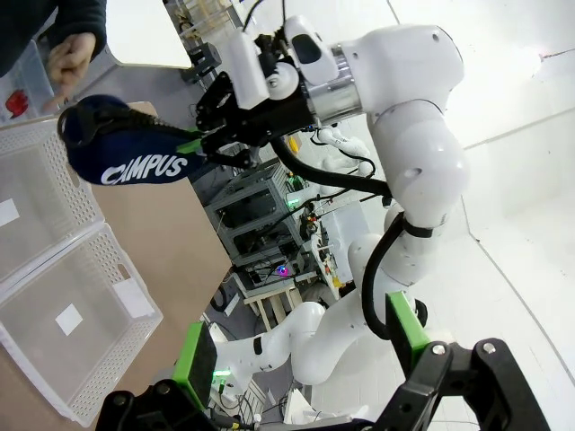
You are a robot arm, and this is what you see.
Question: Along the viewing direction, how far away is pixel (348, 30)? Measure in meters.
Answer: 3.525 m.

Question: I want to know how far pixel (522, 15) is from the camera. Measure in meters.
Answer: 2.957 m.

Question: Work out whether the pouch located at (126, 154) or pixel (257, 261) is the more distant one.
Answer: Pixel (257, 261).

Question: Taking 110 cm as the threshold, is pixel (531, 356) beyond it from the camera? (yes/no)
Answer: Yes.

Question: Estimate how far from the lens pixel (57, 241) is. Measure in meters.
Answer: 0.470 m.

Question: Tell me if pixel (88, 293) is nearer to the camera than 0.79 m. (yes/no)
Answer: Yes.

